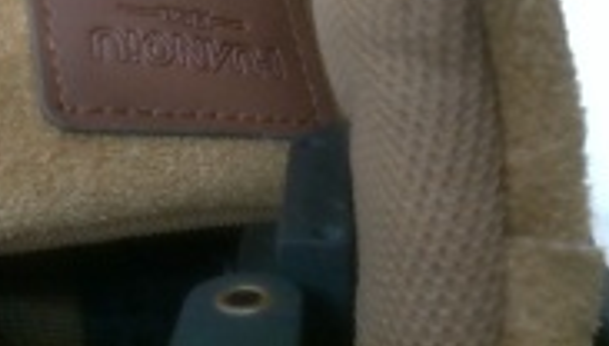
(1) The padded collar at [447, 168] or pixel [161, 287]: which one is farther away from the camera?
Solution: Pixel [161, 287].
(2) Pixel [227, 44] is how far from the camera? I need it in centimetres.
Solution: 10.0 cm.
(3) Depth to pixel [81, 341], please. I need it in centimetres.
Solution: 9.8 cm.
